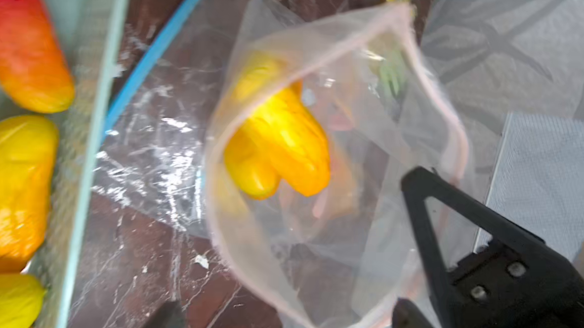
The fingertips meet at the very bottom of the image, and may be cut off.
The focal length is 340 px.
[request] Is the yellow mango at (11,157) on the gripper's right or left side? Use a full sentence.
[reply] Horizontally, the yellow mango at (11,157) is offset from the gripper to the left.
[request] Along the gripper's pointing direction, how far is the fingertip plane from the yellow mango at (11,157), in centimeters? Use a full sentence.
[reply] Along where the gripper points, the separation between its tips and the yellow mango at (11,157) is 14.1 cm.
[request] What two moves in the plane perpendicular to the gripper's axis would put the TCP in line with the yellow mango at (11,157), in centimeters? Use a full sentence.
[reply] The sideways and vertical offset from the gripper's axis to the yellow mango at (11,157) is 19.1 cm to the left and 3.8 cm down.
